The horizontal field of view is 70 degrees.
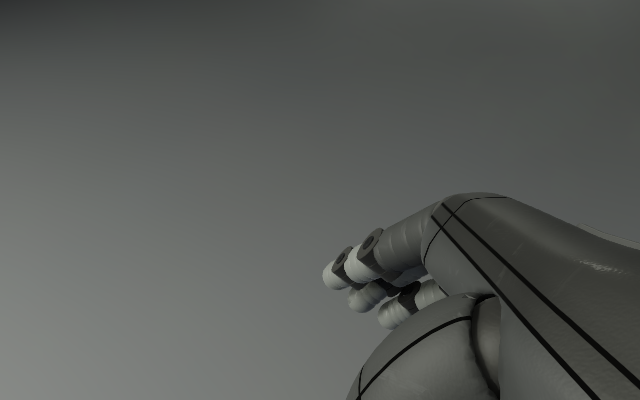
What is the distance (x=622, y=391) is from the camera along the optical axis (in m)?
0.050

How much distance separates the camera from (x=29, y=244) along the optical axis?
2.099 feet

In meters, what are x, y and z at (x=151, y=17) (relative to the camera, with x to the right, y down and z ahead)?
(-0.329, -0.356, 0.891)

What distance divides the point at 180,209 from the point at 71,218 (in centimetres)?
15.3

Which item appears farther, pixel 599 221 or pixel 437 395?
pixel 599 221

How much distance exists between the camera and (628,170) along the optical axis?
0.985 metres

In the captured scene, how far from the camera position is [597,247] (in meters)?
0.070

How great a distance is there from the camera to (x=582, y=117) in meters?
1.035

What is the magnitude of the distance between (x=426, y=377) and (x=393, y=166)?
0.790 meters

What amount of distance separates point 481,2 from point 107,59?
898 mm

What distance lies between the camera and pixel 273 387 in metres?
0.621

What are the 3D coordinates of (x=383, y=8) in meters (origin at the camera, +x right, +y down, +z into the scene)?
(0.148, -0.445, 1.063)

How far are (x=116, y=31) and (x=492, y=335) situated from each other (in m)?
0.946

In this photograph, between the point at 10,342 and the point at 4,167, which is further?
the point at 4,167

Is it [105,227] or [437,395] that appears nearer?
[437,395]

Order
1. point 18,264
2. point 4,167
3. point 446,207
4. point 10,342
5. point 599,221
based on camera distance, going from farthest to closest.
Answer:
point 599,221 → point 4,167 → point 18,264 → point 10,342 → point 446,207

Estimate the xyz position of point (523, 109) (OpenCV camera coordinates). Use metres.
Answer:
(0.447, -0.199, 1.003)

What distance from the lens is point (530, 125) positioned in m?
0.984

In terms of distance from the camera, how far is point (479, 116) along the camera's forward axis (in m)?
0.962

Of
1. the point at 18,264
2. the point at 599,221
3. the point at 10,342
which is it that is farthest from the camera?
the point at 599,221

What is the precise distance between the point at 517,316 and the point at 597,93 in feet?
4.045

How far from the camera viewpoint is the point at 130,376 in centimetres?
59.0

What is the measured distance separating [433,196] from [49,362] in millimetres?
643
